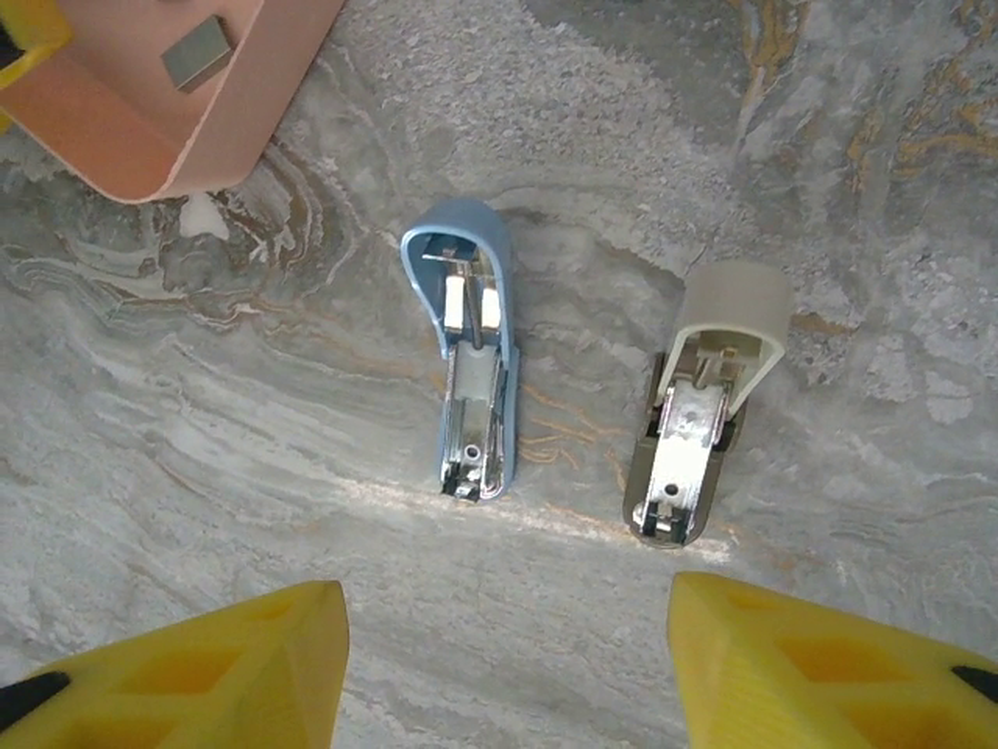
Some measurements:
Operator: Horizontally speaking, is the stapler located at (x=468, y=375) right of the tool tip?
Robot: no
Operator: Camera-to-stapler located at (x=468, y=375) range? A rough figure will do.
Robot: 20 cm
